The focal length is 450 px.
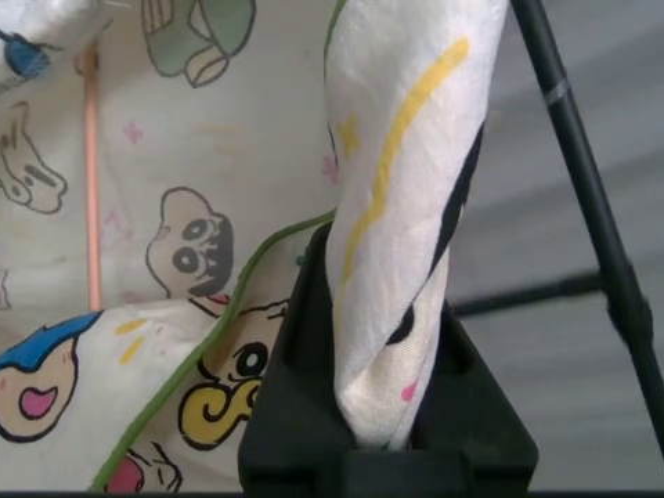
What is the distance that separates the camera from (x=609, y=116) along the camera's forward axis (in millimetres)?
882

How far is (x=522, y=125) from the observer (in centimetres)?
94.9

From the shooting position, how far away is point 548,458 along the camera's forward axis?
1.103 metres

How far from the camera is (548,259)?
99.8 cm

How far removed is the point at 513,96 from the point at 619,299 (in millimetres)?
618

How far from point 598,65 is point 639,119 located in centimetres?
13.1

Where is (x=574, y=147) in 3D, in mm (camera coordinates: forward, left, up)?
(438, -236, 99)

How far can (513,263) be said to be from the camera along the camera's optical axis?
1.036 meters

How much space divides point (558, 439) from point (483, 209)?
0.606m

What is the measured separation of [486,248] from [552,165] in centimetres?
23.1

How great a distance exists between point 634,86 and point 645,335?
62.4 cm

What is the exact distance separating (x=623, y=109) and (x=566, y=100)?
57.5 cm

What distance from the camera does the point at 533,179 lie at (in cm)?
96.5

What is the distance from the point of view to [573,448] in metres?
1.099

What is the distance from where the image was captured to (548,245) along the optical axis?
0.992m

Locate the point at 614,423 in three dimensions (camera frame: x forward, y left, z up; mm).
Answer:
(1039, -654, -405)

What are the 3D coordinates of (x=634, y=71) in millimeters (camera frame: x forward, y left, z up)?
(849, -571, 336)

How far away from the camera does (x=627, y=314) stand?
456 mm
